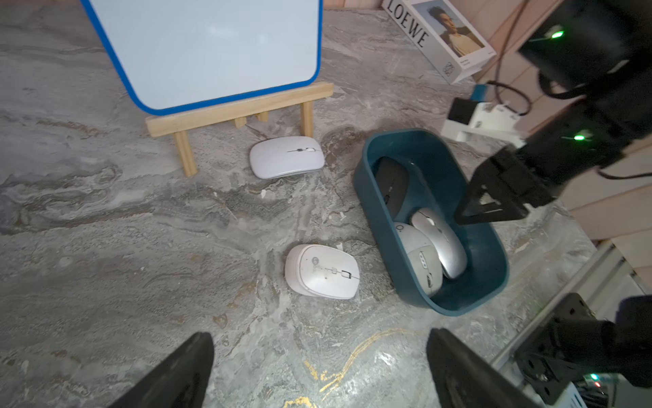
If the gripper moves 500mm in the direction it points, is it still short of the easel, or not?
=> no
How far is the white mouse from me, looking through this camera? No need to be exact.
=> 273mm
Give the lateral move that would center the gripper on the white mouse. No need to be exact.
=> right: 4mm
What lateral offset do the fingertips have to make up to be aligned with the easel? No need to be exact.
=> left: 91mm
